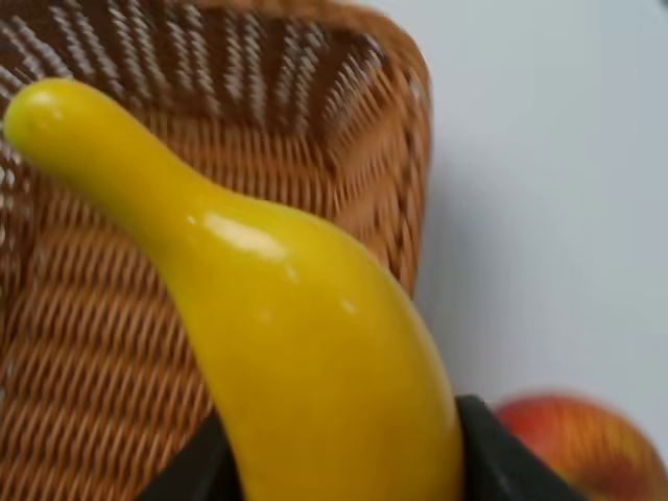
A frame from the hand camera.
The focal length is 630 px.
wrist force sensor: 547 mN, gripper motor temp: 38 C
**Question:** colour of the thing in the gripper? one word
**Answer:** Yellow

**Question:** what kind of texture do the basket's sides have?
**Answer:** Woven, wicker-like

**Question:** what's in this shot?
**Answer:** A gripper holds a glossy yellow banana-like object above a brown woven basket on a pale surface, with a round red and yellow fruit-like object at the lower right.

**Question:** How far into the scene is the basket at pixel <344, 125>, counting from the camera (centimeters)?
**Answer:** 28.9

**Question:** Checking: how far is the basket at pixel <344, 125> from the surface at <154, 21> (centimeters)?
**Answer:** 9.2

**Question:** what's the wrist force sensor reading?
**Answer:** The wrist force sensor reads 547 mN.

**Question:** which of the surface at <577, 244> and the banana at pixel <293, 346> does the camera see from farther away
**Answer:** surface at <577, 244>

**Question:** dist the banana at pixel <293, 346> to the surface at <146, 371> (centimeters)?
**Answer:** 21.5

